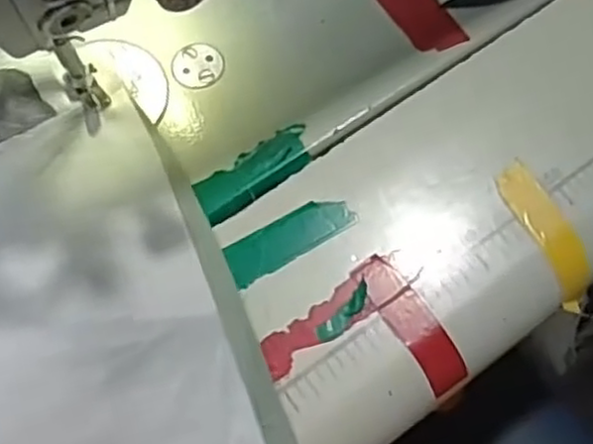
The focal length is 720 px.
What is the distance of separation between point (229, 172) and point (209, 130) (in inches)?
1.04

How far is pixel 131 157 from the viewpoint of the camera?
325mm

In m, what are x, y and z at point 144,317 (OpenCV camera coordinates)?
(-0.060, 0.038, 0.291)

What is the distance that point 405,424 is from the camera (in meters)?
0.303

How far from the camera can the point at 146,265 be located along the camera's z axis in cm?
30.1

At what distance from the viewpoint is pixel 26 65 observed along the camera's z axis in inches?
13.58

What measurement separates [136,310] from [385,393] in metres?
0.105

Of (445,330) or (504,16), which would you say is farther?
(504,16)

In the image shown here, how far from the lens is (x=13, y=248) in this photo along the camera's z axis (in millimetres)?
294

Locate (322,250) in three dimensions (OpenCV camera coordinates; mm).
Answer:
(12, 12, 315)

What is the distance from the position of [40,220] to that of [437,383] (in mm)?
178

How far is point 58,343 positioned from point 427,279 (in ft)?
0.494

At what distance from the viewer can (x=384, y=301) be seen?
303mm

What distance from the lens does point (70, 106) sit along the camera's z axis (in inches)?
13.42

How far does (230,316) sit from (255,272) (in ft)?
0.073

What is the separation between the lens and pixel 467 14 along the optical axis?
0.355 meters

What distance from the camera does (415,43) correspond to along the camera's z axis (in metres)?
0.350

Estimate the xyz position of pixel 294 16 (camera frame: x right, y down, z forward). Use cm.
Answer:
(-0.1, -10.3, 36.2)

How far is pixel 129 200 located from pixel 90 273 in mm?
38

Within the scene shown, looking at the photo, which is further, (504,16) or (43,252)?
(504,16)

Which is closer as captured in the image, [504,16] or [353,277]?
[353,277]
